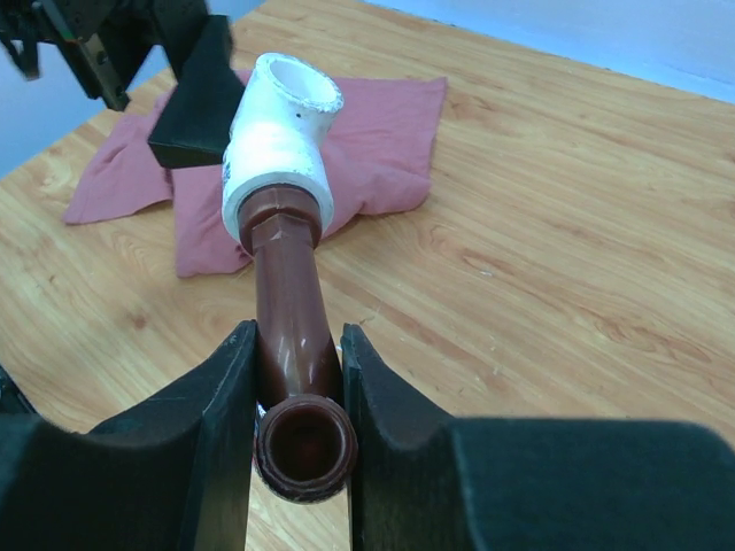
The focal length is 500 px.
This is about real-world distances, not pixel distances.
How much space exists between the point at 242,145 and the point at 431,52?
1.969 ft

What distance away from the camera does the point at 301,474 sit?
10.3 cm

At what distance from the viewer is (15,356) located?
0.443 meters

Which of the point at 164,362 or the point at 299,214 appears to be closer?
the point at 299,214

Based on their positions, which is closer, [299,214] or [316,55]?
[299,214]

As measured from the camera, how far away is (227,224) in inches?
6.28

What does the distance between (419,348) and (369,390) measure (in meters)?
0.335

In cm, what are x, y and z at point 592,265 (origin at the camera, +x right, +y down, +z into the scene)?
(20.0, -0.9, 46.2)

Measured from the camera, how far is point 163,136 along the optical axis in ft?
0.798

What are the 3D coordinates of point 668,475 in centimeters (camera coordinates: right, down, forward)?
(1.9, 1.3, 3.3)

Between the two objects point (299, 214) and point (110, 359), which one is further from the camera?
point (110, 359)

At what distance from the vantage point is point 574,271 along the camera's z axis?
46.0 cm

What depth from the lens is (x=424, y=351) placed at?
0.422 m

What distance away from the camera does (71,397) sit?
414mm

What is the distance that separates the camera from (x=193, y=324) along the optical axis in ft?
1.481

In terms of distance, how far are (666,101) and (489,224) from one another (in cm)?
27.7
